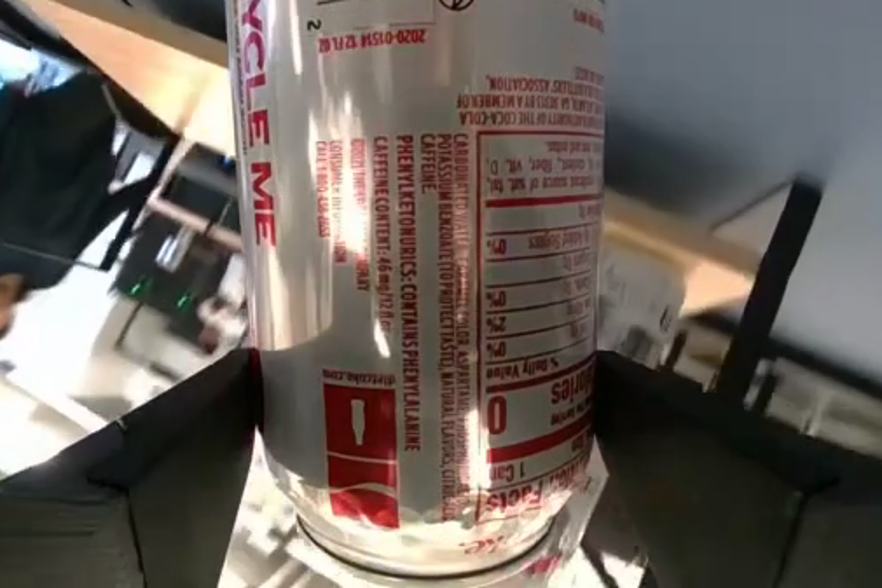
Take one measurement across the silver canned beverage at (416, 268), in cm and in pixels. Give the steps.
Real size ≈ 5.5 cm
Opposite edges: (248, 268), (594, 268)
Apparent size = 594 − 248 = 346 px
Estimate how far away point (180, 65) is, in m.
0.312
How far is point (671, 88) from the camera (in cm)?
21.1
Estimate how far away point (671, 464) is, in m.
0.081
